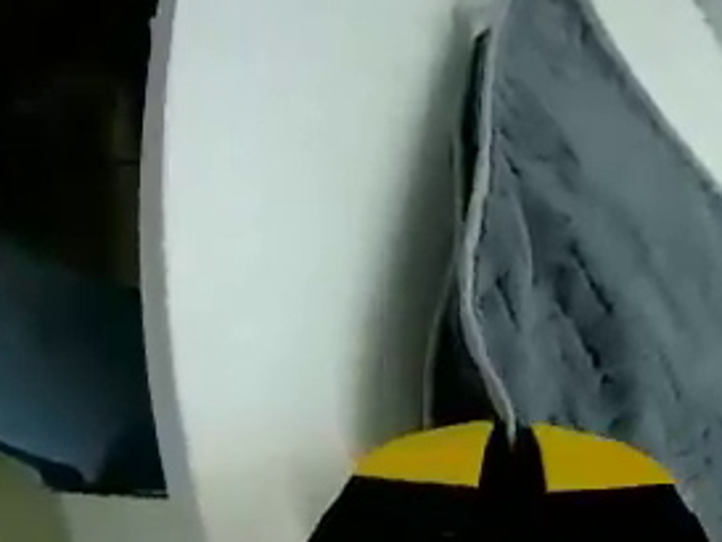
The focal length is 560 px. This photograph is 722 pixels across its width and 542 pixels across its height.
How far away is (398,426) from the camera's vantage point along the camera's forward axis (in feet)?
0.477

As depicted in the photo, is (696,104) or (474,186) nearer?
(474,186)

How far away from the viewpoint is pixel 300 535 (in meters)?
0.117

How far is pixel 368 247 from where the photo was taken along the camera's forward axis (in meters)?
0.163

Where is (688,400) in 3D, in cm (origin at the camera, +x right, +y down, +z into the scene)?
(13.1, 5.9, 20.0)

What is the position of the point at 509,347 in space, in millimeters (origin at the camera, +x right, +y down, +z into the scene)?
(41, 22, 155)

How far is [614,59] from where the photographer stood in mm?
293

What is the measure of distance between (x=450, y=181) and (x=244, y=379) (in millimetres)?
110

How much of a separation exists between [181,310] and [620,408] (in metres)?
0.146

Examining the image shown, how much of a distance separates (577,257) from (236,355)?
12.8cm

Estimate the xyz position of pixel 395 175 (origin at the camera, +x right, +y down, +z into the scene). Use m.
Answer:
(0.011, -0.031, 0.182)

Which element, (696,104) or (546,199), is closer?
(546,199)

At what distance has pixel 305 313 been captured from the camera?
0.142 m

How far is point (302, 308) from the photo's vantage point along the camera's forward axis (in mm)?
142

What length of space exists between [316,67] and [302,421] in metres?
0.112

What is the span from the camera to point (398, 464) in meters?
0.095

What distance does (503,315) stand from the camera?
0.518ft

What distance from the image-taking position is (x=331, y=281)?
0.496ft

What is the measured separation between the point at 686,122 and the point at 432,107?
37.7cm

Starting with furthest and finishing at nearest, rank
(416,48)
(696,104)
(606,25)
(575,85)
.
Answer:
1. (696,104)
2. (606,25)
3. (575,85)
4. (416,48)

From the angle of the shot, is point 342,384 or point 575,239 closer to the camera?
point 342,384

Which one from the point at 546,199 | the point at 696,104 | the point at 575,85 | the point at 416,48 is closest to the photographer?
the point at 546,199

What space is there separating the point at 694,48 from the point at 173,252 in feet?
2.782
